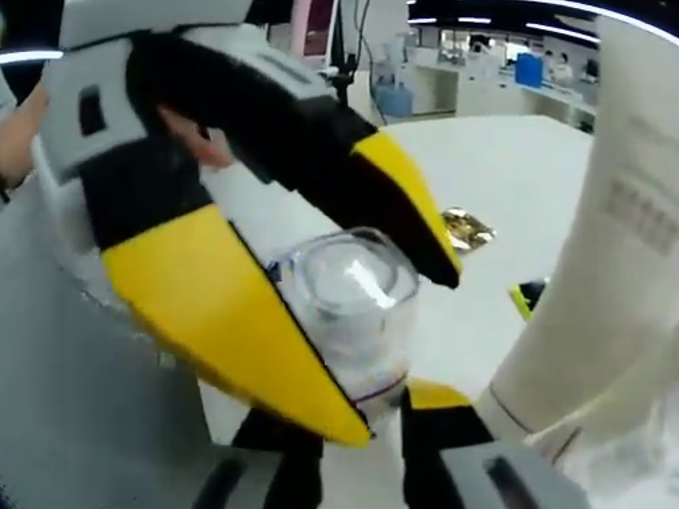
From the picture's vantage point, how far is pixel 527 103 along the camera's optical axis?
1854 mm

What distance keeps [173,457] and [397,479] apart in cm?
14.1

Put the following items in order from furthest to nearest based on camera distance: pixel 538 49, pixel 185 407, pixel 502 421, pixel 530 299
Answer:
1. pixel 538 49
2. pixel 530 299
3. pixel 185 407
4. pixel 502 421

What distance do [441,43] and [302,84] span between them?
5711mm

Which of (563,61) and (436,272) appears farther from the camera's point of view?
(563,61)

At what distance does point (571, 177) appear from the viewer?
0.35m

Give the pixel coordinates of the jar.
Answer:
[348,304]

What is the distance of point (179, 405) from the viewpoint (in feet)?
0.50

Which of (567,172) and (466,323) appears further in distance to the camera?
(567,172)

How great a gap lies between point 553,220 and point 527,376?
0.27 metres

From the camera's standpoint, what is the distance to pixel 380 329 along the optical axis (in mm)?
64

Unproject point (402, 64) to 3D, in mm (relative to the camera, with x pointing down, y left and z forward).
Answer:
(-2501, -771, 2989)

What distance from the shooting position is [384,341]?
0.221 ft

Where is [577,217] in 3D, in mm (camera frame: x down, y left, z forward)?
(-11, -69, 59)

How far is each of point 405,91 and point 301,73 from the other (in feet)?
11.59

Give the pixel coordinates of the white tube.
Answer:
[647, 245]

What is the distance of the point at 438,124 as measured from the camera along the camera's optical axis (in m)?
0.56

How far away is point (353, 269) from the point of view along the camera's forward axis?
64 mm

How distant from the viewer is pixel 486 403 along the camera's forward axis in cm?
11.8
